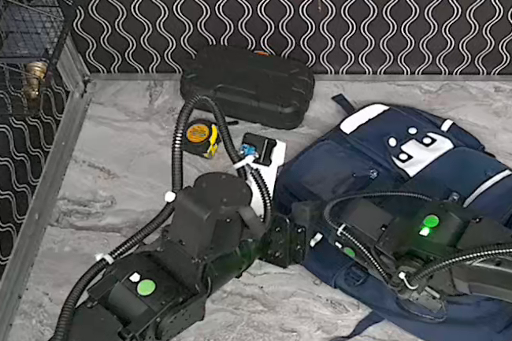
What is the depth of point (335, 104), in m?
1.19
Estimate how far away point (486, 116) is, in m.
1.17
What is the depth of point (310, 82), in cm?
114.9
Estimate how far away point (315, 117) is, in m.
1.16
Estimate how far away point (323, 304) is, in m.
0.93
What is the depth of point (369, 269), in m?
0.64
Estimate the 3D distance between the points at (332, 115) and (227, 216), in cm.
64.4
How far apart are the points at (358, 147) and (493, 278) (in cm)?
49.7
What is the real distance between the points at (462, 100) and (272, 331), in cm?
59.9
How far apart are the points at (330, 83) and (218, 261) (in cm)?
72.0
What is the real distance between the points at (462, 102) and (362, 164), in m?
0.33
